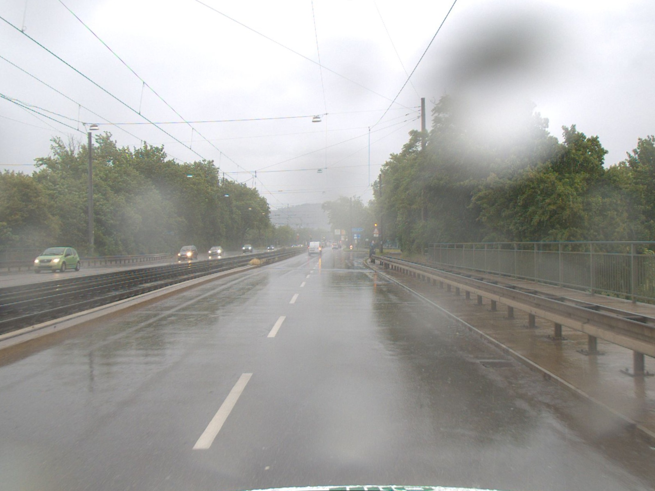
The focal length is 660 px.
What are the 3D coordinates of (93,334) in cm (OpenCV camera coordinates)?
(-386, 141, 1108)

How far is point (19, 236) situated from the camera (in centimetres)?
5683

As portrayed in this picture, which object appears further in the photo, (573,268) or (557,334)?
(573,268)

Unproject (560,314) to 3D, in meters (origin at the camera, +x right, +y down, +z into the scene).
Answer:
(3.22, 0.91, 9.05)

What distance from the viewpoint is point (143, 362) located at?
330 inches

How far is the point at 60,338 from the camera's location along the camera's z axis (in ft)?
35.5

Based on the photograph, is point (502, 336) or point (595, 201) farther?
point (595, 201)

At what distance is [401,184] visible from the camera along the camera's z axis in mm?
46422

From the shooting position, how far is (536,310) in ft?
32.9

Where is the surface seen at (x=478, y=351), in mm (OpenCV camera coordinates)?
(2153, 1434, 9349)

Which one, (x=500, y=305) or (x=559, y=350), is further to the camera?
(x=500, y=305)

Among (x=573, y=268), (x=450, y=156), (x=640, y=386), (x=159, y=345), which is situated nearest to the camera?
(x=640, y=386)

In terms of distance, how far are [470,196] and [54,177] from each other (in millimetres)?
49749

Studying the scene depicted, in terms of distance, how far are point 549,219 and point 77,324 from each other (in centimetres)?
2810

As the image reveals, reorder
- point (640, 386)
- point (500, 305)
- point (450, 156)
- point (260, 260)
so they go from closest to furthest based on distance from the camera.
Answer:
point (640, 386), point (500, 305), point (450, 156), point (260, 260)

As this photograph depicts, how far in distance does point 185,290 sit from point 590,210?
2487cm

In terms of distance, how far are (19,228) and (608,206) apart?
4684 cm

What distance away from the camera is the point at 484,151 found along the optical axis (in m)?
39.5

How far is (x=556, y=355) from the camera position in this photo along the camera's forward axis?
8390 millimetres

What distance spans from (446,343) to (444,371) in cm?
211

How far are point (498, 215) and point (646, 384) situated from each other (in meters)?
31.9

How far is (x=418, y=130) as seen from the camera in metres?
46.2

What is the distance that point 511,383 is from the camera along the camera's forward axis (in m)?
7.20
